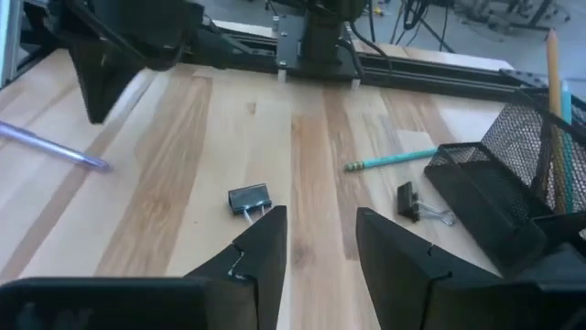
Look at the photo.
Prompt: If the gripper needs to retreat from the brown pencil near [554, 83], does it go right or left from the camera's viewpoint?
Response: Left

Prompt: In a pixel editor, which arrow, left or right, would you hold to drag a marker placed on the thin teal pencil near [394, 159] over to the brown pencil near [554, 83]?
Response: Right

